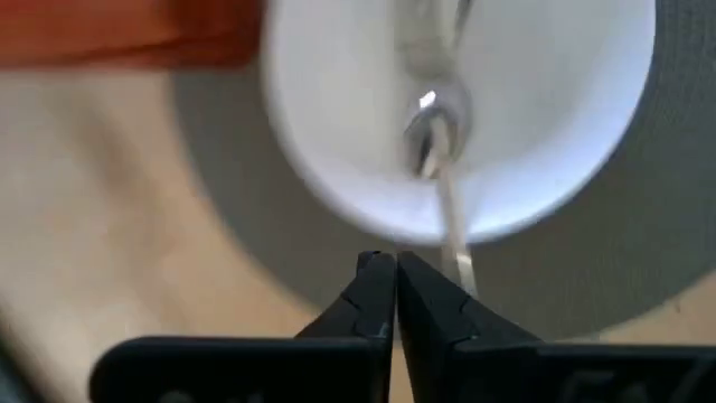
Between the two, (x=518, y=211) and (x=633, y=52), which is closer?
(x=633, y=52)

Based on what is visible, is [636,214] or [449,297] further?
[636,214]

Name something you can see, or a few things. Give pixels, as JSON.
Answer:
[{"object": "metal spoon", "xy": [434, 132]}]

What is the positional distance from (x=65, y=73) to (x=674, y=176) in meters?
0.417

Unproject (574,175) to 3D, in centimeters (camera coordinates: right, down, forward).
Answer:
(9.3, -1.3, 15.7)

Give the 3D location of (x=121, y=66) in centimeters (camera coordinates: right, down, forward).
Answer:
(-17.7, -10.2, 26.4)

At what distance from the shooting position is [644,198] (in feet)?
0.649

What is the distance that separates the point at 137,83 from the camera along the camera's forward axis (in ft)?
0.868

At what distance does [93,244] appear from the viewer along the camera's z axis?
316 millimetres

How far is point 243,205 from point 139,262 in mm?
123

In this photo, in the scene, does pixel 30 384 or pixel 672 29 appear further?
pixel 30 384

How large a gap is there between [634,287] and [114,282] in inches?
15.63

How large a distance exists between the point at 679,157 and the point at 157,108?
331 millimetres

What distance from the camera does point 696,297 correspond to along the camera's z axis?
0.665 ft

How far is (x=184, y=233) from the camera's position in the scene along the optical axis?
0.943ft

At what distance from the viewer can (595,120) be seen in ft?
0.494

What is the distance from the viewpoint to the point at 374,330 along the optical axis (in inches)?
2.38

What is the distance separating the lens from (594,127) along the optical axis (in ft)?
0.496
